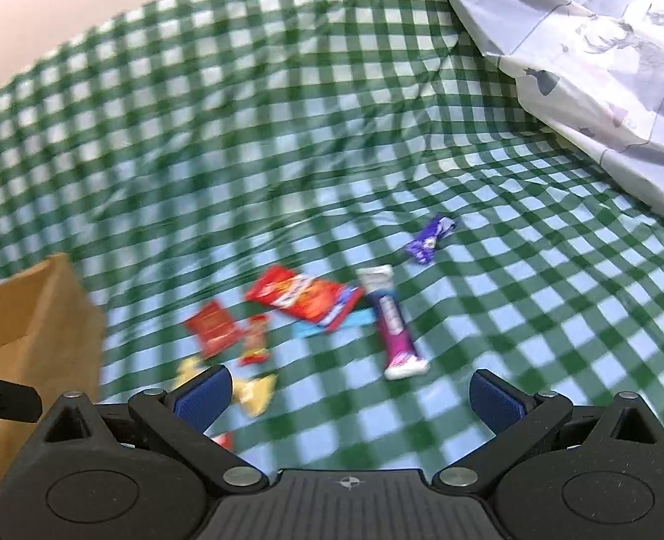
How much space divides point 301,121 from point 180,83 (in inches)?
8.61

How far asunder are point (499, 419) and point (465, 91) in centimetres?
70.5

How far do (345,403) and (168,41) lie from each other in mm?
606

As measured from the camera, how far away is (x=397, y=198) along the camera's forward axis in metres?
0.569

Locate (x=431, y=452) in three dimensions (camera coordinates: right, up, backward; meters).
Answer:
(0.078, -0.146, -0.261)

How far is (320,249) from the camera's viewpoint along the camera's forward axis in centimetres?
49.8

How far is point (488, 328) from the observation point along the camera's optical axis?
34.6cm

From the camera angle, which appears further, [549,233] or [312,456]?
[549,233]

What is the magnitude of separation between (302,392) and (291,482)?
29.0 cm

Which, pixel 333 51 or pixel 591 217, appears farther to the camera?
pixel 333 51

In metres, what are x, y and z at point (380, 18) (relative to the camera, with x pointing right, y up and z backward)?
(0.082, 0.465, -0.559)

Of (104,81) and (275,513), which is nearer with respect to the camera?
(275,513)

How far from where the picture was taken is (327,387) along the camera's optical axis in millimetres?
332

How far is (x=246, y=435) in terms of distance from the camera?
0.305m

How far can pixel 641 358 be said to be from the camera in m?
0.265

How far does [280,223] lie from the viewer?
0.562 metres

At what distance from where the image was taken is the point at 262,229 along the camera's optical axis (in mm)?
556

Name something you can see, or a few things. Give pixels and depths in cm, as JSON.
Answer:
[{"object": "purple bar", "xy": [394, 327], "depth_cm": 36.1}, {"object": "blue wrapper", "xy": [359, 317], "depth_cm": 39.2}, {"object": "pale patterned sheet", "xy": [624, 68], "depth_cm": 48.8}]
